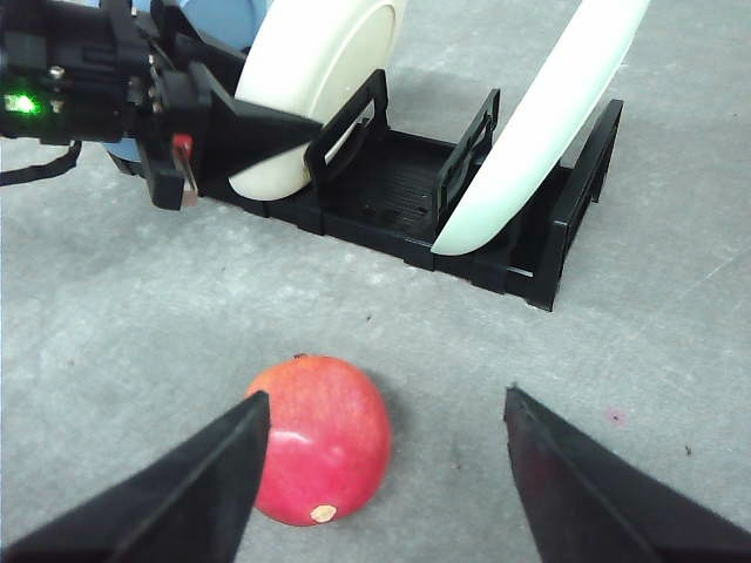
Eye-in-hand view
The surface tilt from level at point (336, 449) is 37°.
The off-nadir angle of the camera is 39°.
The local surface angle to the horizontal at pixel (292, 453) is 29°.
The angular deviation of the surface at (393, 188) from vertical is 90°.
